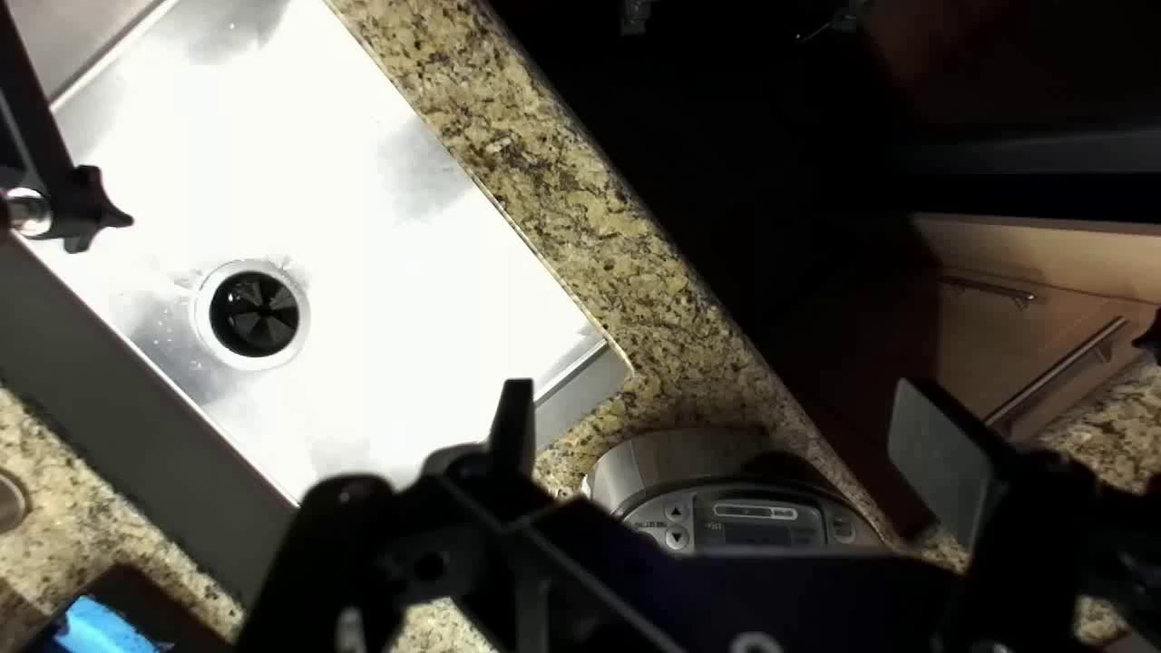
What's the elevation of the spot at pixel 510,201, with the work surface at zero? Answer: 0 millimeters
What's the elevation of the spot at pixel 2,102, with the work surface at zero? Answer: 207 millimeters
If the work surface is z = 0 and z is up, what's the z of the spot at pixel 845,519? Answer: 153 millimeters
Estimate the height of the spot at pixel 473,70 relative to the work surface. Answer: 0 millimeters
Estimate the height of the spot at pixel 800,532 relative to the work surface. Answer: 159 millimeters
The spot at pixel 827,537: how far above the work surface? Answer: 165 millimeters
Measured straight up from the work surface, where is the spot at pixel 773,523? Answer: 156 millimeters
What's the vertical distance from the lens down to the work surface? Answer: 539 millimeters
